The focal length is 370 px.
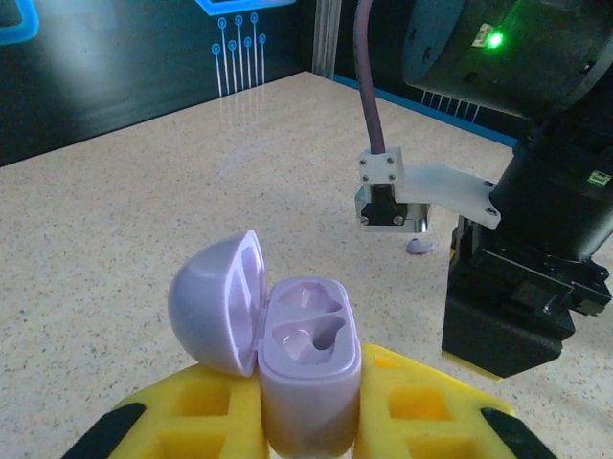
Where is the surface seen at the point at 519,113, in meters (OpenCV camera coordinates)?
(0.087, -0.047, 0.150)

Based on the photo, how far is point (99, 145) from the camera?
54.7 cm

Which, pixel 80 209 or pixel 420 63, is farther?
pixel 80 209

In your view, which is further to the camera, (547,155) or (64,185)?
(64,185)

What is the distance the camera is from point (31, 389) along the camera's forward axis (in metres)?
0.278

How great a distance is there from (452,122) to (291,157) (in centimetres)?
35.7

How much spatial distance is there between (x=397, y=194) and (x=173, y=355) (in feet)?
0.746

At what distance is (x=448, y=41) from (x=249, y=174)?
16.12 inches

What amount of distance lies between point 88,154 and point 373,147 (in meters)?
0.489

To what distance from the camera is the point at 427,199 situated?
197 millimetres

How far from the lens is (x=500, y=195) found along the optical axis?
0.190m

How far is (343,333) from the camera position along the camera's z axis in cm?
7.8

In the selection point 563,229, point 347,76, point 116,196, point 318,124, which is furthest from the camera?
point 347,76

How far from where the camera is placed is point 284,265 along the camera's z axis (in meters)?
0.390

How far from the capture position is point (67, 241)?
1.300 feet

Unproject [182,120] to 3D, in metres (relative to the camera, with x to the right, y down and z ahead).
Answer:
(-0.210, -0.185, 0.629)

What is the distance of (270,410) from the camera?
2.62 inches

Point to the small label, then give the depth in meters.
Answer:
(601, 178), 0.156 meters

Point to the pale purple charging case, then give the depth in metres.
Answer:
(306, 335), 0.082 metres
